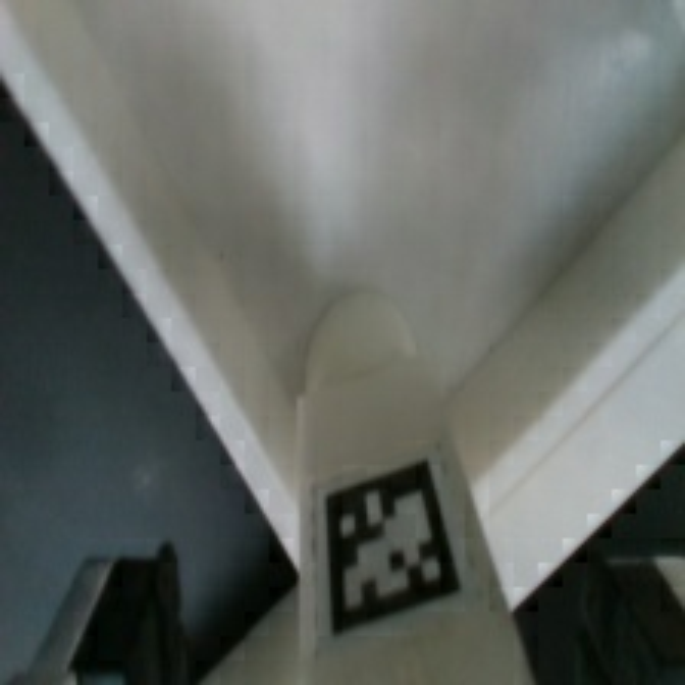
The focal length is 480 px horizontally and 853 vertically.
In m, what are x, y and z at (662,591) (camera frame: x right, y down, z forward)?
(0.048, 0.022, 0.074)

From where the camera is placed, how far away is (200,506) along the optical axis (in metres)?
0.151

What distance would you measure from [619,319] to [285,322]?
0.276 ft

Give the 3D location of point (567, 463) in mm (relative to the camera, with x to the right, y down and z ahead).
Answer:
(56, 18, 123)

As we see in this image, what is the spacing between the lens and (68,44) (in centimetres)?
10.4

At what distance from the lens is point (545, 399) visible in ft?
0.391

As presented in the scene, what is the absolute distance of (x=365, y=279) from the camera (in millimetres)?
133

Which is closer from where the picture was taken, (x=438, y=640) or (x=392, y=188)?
(x=438, y=640)

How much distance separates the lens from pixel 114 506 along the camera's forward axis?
5.85 inches

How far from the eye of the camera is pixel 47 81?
3.55 inches

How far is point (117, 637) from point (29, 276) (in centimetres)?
8.5

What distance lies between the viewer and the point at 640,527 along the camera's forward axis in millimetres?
167

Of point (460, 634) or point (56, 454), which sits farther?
point (56, 454)

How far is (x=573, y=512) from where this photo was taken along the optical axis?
0.414ft

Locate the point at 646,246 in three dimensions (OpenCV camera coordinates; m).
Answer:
(0.074, -0.013, 0.120)

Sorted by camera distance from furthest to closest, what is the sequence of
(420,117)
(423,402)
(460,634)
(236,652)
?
(236,652) > (420,117) > (423,402) > (460,634)

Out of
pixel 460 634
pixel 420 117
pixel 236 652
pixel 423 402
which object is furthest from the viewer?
pixel 236 652

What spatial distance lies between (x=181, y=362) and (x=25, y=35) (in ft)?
0.146

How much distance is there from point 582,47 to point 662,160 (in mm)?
30

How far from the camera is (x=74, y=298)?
131 mm

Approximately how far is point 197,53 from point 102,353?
56 mm

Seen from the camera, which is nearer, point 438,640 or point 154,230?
point 438,640
